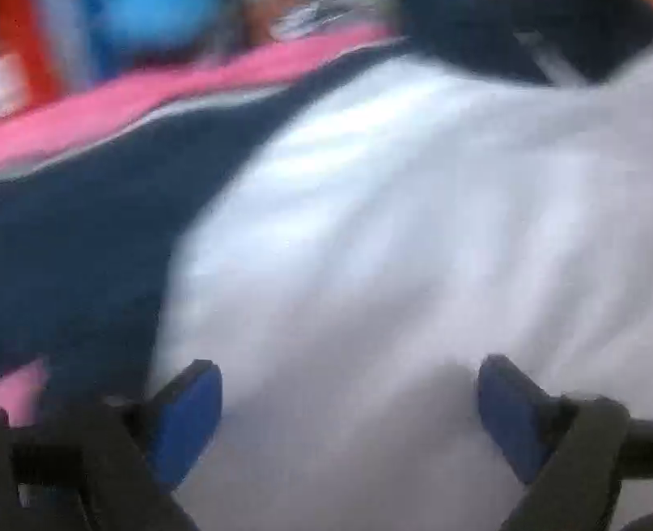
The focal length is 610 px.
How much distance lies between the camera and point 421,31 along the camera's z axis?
0.33 metres

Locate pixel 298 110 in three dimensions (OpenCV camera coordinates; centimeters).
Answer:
(-1.4, -7.7, 29.6)

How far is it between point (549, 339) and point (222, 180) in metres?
0.15

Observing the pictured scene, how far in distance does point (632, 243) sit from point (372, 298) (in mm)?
92

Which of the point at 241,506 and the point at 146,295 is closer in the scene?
the point at 241,506

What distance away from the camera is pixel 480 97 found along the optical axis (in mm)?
294

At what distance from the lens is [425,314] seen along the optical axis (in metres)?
0.18

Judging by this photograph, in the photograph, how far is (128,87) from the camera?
1.342 ft

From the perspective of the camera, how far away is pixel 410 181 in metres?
0.23

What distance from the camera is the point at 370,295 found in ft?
0.61

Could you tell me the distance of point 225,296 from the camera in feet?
0.64

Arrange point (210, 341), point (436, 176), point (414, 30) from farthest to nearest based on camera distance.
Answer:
point (414, 30), point (436, 176), point (210, 341)

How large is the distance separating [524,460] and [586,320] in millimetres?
74

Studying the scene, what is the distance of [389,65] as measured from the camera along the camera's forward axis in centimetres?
32.0

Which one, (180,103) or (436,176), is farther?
(180,103)

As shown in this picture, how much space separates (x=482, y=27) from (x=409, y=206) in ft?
0.56

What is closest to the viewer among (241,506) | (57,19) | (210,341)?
(241,506)

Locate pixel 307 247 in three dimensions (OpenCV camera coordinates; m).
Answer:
(-0.007, -0.006, 0.212)

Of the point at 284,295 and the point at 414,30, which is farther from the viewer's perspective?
the point at 414,30

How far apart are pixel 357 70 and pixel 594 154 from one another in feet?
0.46

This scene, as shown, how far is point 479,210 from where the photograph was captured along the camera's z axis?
21.3 centimetres

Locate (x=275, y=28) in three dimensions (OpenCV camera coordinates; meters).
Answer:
(-0.039, -0.175, 0.426)

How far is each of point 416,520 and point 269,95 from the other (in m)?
0.25
